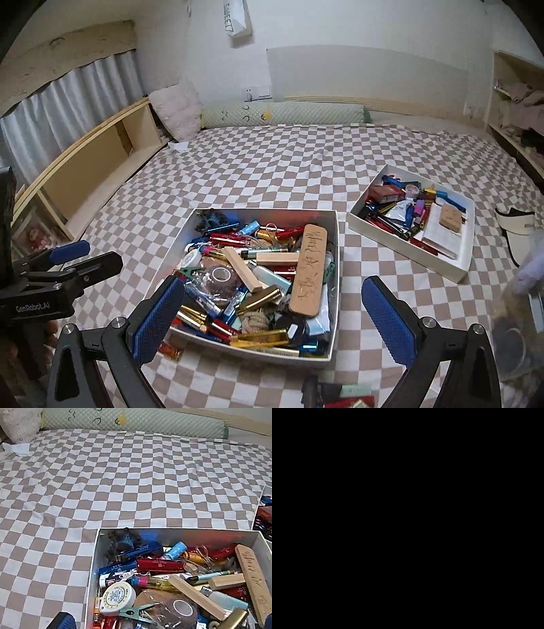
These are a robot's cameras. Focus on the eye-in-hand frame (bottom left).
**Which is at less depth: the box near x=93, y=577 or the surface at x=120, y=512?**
box near x=93, y=577

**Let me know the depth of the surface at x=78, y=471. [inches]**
26.1

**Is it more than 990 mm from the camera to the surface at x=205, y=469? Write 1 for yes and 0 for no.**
0

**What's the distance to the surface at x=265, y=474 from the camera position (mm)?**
737

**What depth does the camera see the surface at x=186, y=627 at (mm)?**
252

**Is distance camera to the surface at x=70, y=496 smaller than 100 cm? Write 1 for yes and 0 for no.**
1

